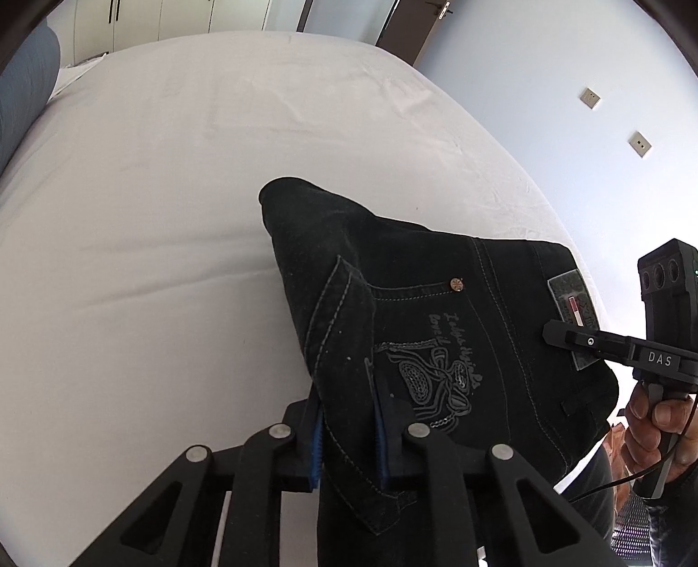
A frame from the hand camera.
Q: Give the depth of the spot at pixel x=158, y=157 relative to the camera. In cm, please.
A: I'd say 27.4 cm.
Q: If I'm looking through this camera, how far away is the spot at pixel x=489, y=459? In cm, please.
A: Looks like 6.8 cm.
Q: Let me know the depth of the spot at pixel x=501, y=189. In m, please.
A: Somewhere near 0.453 m.
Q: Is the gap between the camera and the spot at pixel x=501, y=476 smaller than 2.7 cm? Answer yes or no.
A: No
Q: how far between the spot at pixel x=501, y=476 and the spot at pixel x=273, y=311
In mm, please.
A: Roughly 193 mm in a straight line.
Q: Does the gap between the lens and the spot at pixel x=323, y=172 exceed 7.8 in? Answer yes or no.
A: Yes
